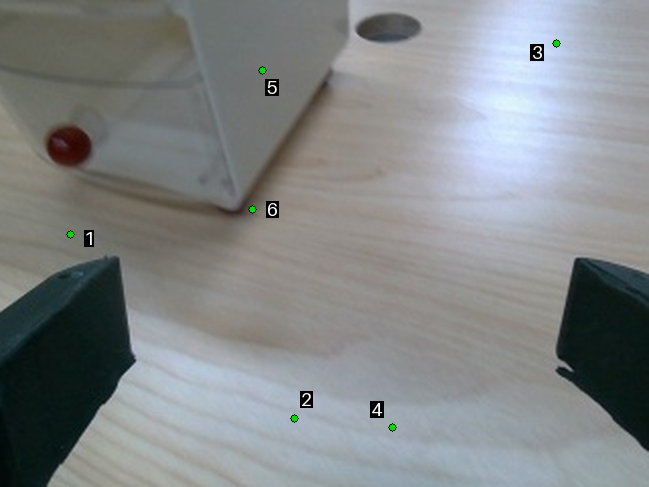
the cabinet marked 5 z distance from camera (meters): 0.210
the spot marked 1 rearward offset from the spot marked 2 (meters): 0.064
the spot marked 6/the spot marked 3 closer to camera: spot marked 6
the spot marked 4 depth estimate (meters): 0.155
